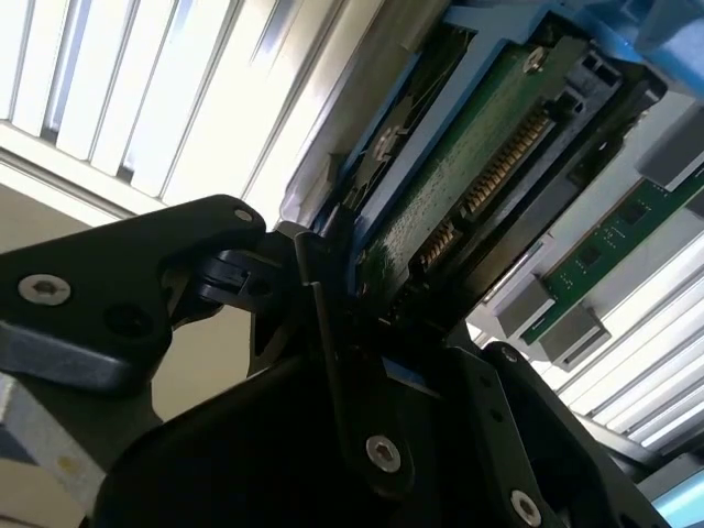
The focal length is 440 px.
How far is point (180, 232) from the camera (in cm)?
9.4
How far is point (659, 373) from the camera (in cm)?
29.8
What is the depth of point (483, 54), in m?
0.111
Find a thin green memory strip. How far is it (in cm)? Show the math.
Pixel: (649, 206)
Edges: (591, 231), (619, 262)
Size in the image = sqrt((619 - 591)^2 + (262 - 231)^2) = 42 px
Actual size ≈ 2.2 cm
Depth = focal length * actual size / size in the image = 440 * 2.2 / 42 = 23.0 cm
